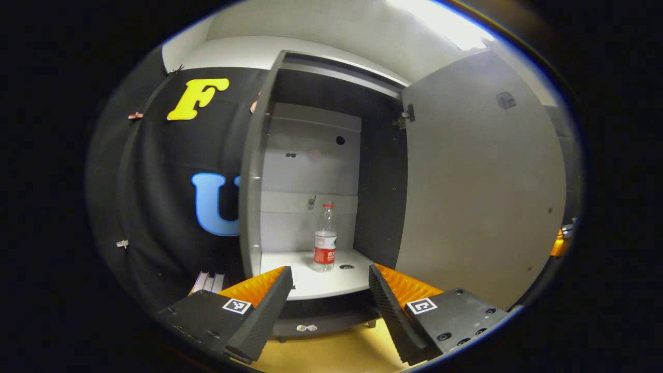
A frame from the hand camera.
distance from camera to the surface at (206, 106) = 52.9 cm.
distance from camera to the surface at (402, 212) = 39.0 cm.
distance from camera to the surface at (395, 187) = 42.6 cm.
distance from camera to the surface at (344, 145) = 62.2 cm.
